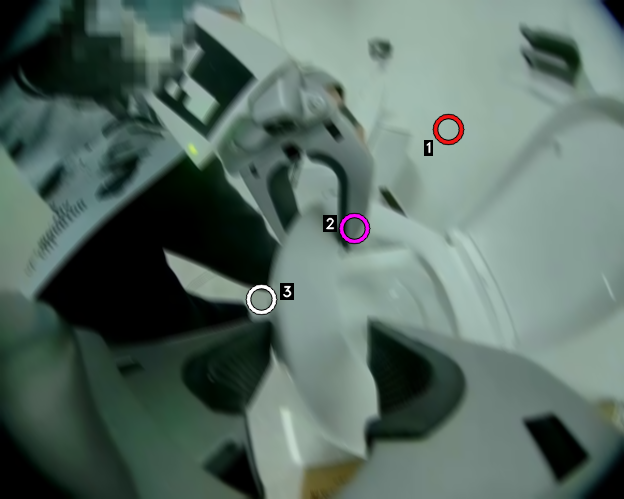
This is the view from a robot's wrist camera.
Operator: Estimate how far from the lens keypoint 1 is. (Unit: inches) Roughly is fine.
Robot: approximately 19 in
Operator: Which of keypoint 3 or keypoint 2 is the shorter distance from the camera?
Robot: keypoint 2
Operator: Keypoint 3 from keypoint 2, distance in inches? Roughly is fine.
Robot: approximately 31 in
